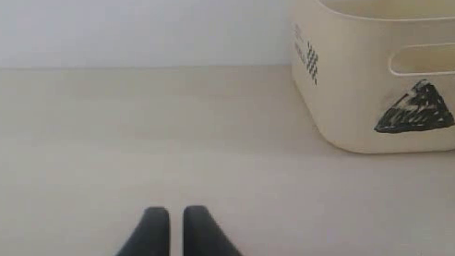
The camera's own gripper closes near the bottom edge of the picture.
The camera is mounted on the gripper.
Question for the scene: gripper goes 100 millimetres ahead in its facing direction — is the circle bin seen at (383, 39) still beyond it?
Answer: yep
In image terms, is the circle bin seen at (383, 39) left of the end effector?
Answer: nope
